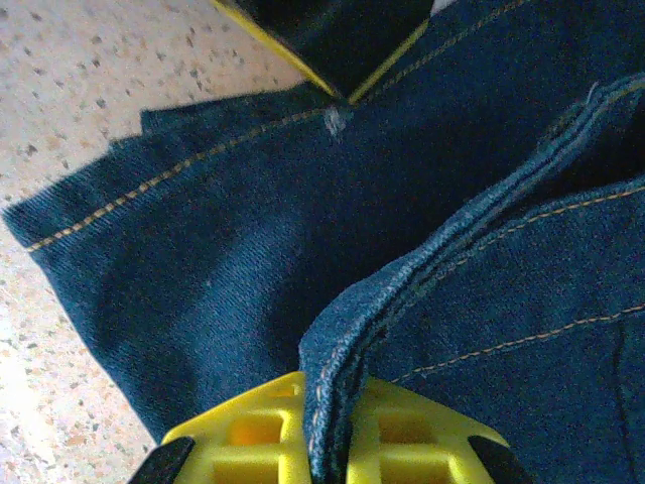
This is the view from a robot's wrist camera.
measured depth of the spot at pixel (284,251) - 5 in
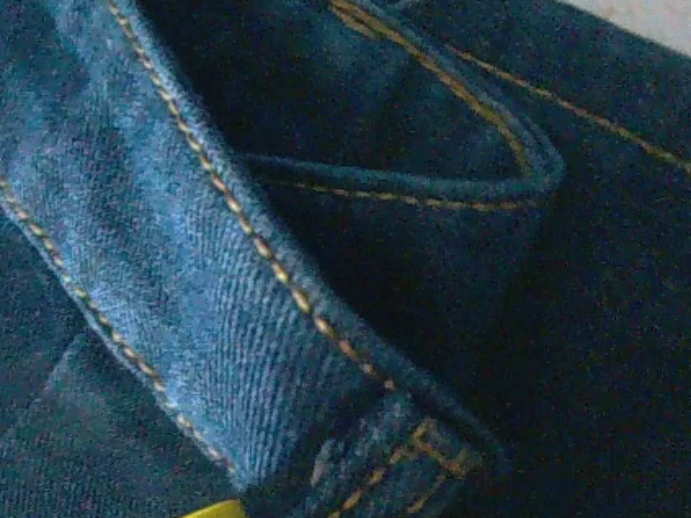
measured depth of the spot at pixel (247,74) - 5 in
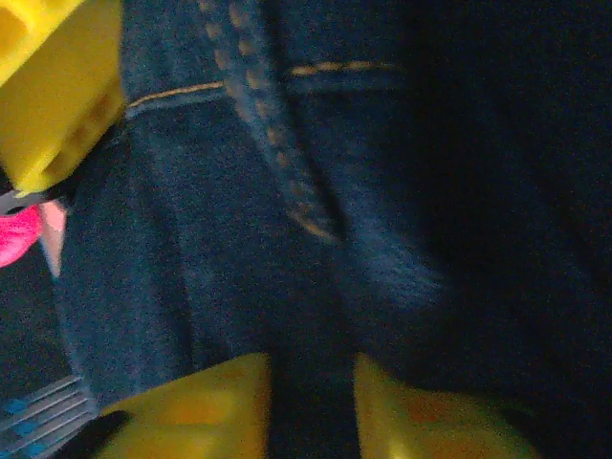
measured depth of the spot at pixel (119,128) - 5 in
